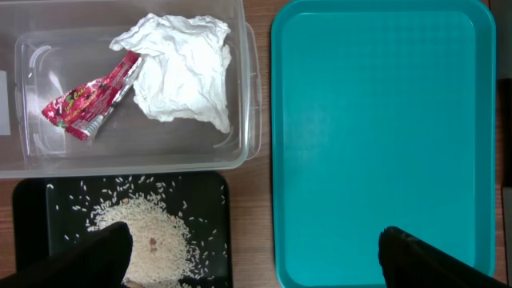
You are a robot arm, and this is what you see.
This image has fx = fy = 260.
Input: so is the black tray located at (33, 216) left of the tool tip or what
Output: Yes.
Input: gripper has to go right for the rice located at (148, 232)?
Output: No.
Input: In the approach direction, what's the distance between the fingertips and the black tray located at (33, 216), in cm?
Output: For the fingertips to be even with the black tray located at (33, 216), the arm must advance 19.9 cm.
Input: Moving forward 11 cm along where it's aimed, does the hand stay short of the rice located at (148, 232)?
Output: Yes.
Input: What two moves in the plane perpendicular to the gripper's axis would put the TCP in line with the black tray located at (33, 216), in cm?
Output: The in-plane displacement from the gripper axis to the black tray located at (33, 216) amounts to 30.3 cm to the left and 16.8 cm down.
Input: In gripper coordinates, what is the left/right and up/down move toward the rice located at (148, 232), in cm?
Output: In the gripper frame, pointing the fingers straight at the rice located at (148, 232) calls for a shift of 15.1 cm to the left and 19.6 cm down.
